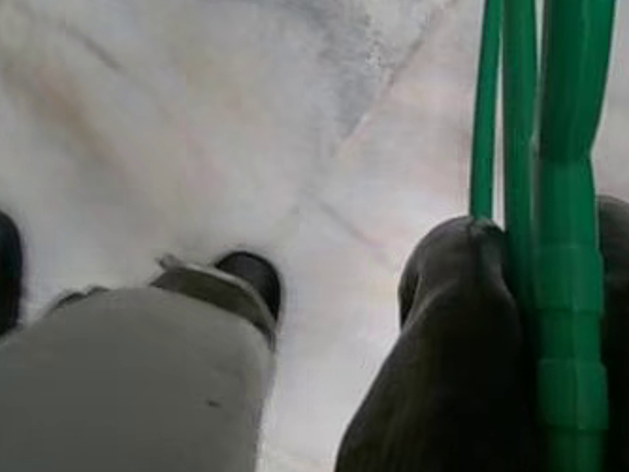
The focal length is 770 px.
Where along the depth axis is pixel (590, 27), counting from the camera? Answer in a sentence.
In this image, the depth of pixel (590, 27) is roughly 6.1 cm.
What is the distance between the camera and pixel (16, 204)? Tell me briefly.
The depth at pixel (16, 204) is 62.4 cm.
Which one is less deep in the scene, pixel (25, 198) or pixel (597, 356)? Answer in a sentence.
Of pixel (25, 198) and pixel (597, 356), nearest the camera position is pixel (597, 356).
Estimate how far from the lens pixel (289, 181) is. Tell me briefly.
Looking through the camera, pixel (289, 181) is about 62.6 cm away.
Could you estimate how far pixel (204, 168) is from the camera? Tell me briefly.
Pixel (204, 168) sits 62.5 cm from the camera.
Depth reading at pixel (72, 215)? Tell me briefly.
The distance from the camera to pixel (72, 215) is 62.4 cm.
